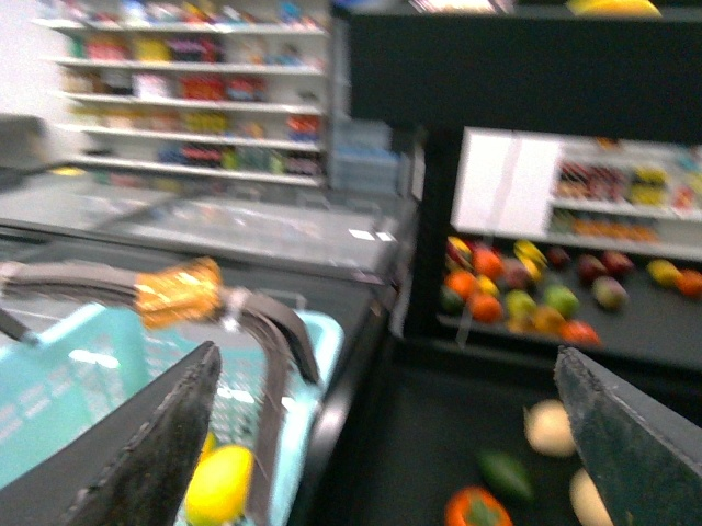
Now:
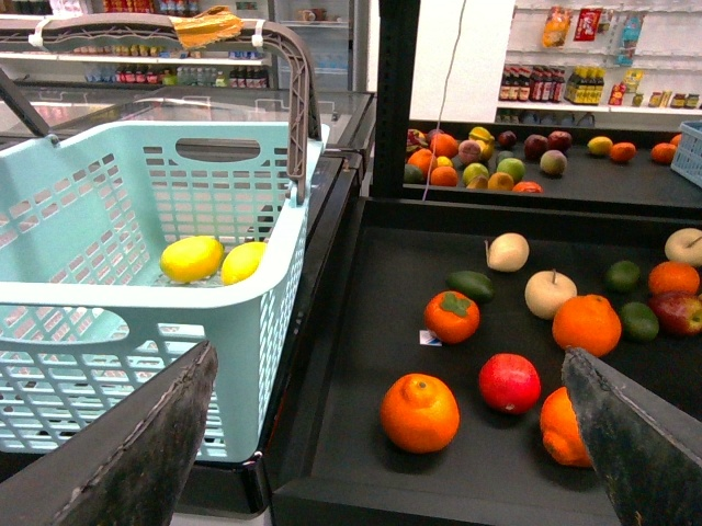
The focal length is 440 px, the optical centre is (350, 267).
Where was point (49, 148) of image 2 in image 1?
[24, 353]
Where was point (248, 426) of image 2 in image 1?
out of view
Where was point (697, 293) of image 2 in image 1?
out of view
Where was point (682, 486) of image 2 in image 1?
on the gripper
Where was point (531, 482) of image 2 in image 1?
out of view
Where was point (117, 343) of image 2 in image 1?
out of view
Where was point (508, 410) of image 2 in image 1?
out of view
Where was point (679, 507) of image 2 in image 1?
on the gripper
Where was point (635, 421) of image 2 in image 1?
on the gripper
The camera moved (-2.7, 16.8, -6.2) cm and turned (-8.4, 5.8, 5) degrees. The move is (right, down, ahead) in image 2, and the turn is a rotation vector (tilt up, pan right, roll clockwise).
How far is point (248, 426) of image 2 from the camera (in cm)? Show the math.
Match in image 1: out of view, so can't triangulate
Depth ≈ 31.4 cm
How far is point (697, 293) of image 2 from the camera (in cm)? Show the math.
Match in image 1: out of view, so can't triangulate
Depth ≈ 83.0 cm
